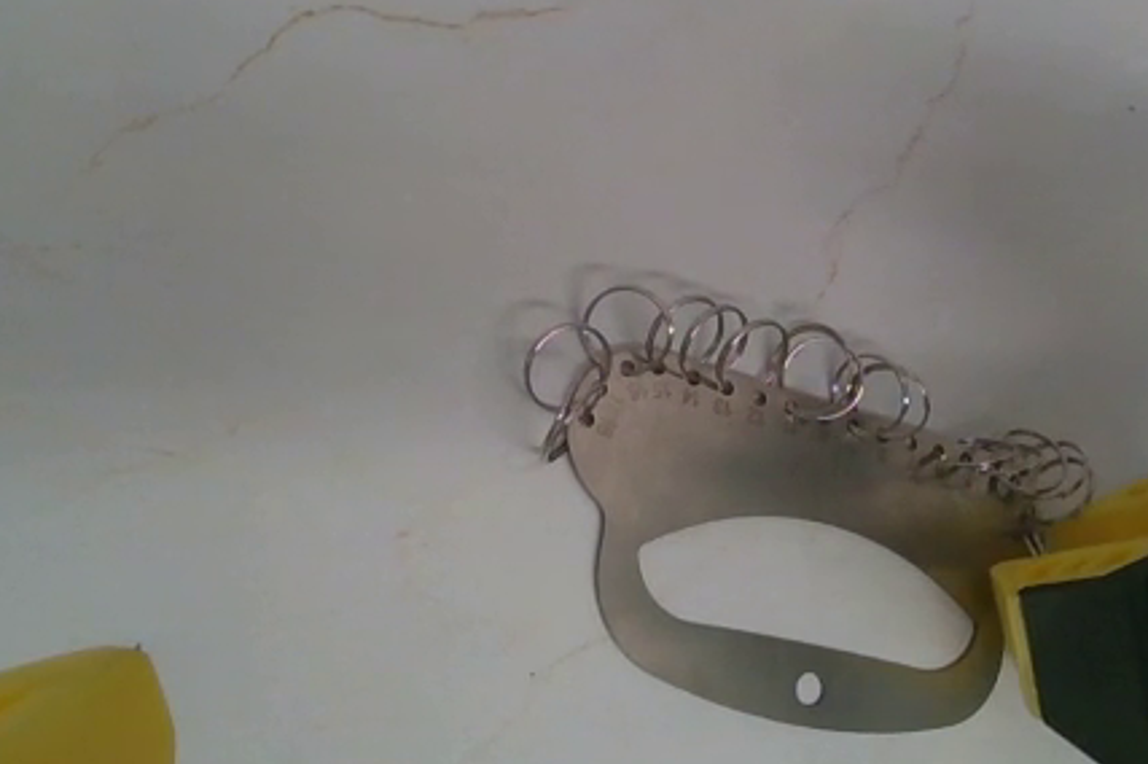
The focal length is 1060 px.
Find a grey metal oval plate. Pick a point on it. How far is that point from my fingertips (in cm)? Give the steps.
Where the fingertips would meet: at (694, 698), depth ≈ 9.4 cm
Grey metal oval plate: at (670, 455), depth ≈ 26.7 cm
Forward = object depth - fingertip depth = 26.7 - 9.4 = 17.3 cm
Right of the fingertips ≈ -0.3 cm
Down from the fingertips ≈ 0.3 cm
Straight-line distance = √(forward² + right² + down²) = √(17.3² + (-0.3)² + 0.3²) = 17.3 cm
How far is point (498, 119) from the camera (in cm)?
27.3
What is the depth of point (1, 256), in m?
0.212
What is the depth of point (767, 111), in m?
0.316
